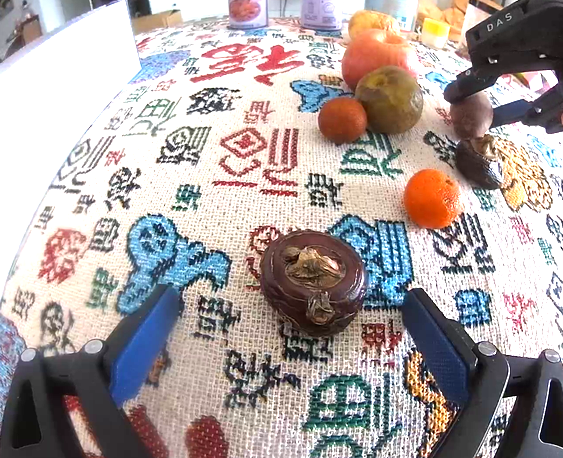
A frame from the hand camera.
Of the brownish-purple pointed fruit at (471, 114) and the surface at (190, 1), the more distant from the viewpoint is the surface at (190, 1).
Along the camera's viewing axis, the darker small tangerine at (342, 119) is 6.1 in out.
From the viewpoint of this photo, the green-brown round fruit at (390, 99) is 5.8 in away.
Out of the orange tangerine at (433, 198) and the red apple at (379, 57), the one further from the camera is the red apple.
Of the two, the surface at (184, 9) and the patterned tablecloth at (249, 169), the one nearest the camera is the patterned tablecloth at (249, 169).
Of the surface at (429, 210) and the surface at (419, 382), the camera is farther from the surface at (429, 210).
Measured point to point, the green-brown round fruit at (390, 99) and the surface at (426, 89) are 5.1 in apart.
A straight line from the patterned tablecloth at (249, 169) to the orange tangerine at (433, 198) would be 4.1 in long.
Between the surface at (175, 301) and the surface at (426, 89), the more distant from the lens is the surface at (426, 89).
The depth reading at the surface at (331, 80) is 8.9 in.
